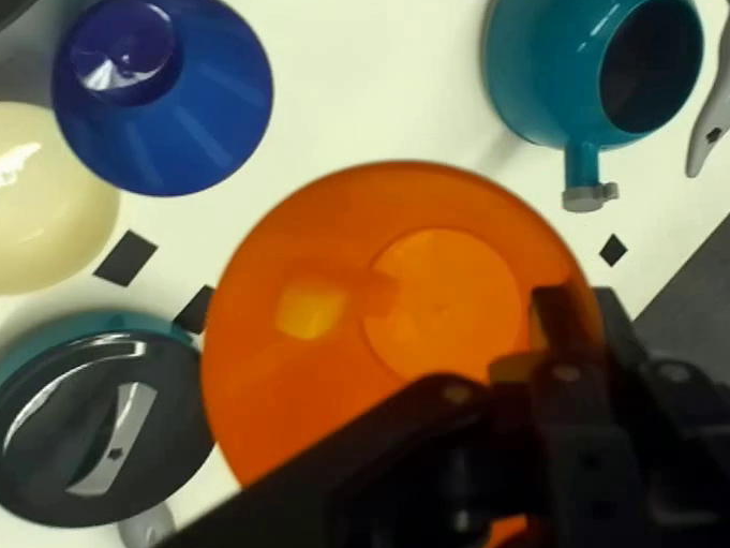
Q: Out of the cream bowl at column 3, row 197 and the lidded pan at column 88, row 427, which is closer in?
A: The cream bowl
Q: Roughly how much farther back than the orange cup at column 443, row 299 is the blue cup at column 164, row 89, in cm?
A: 11.2 centimeters
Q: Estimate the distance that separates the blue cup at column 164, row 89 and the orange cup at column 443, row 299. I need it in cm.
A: 16.2 centimeters
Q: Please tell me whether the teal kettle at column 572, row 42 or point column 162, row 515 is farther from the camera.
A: Point column 162, row 515
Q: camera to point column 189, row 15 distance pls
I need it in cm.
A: 28.1 centimeters
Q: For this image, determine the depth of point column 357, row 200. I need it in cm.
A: 16.9 centimeters
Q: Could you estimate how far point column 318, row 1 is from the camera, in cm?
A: 38.5 centimeters
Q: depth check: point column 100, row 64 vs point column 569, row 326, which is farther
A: Point column 100, row 64
